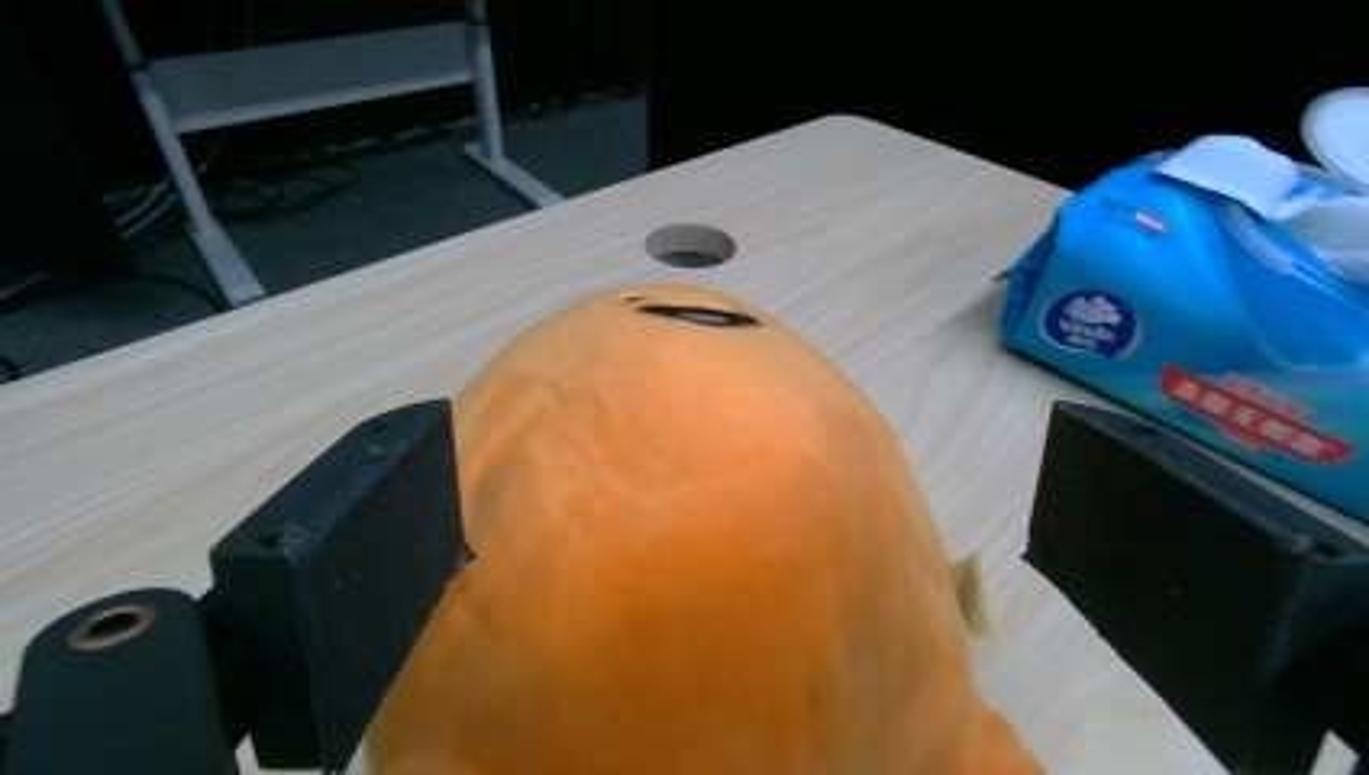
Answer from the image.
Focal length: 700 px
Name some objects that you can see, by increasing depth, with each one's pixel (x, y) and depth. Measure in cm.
- blue wet wipes pack: [1186, 305], 25.7 cm
- white metal stand: [179, 95], 150.3 cm

